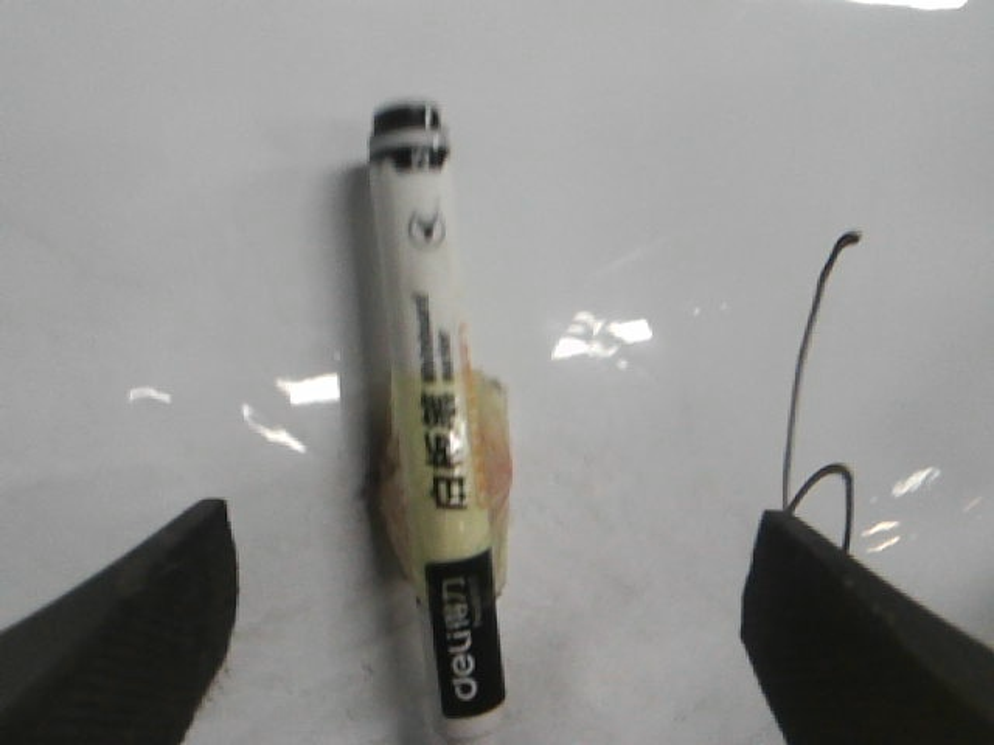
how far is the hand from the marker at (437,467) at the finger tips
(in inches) 1.0 inches
